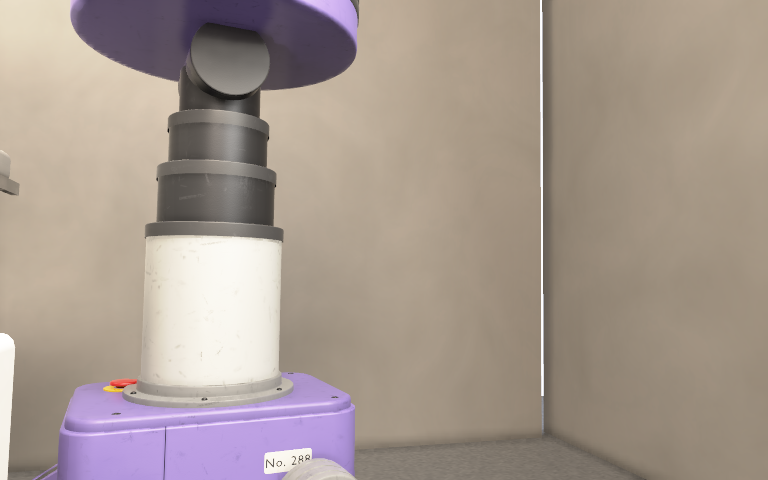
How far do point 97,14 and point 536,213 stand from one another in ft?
5.542

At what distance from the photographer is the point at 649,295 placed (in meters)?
1.632

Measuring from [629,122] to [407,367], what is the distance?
1022 millimetres

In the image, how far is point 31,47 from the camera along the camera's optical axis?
5.499 feet

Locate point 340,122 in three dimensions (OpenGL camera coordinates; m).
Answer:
(-0.142, 0.384, -1.915)

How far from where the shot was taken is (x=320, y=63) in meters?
0.788

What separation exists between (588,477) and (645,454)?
0.558 feet

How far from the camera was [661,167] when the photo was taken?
5.264ft

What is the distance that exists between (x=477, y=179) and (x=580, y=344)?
2.132 ft

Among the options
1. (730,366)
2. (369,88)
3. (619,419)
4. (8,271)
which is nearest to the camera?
(730,366)

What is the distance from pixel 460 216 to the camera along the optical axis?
2.012 m

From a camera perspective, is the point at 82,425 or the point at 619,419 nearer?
the point at 82,425

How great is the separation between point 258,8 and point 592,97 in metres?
1.535

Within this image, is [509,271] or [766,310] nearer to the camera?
[766,310]

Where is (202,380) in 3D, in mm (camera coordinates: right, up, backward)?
(-196, -152, -634)

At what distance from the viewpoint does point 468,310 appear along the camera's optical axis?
6.555 feet

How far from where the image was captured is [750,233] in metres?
1.330

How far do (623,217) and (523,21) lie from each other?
0.846 metres

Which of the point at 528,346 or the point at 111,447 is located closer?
the point at 111,447

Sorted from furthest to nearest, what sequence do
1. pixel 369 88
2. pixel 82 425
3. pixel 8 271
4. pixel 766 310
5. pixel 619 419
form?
pixel 369 88 → pixel 619 419 → pixel 8 271 → pixel 766 310 → pixel 82 425

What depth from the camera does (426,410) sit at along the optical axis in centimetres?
193.4

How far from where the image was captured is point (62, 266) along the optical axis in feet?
5.455

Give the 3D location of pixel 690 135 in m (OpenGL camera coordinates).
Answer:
(0.789, 0.269, -1.509)
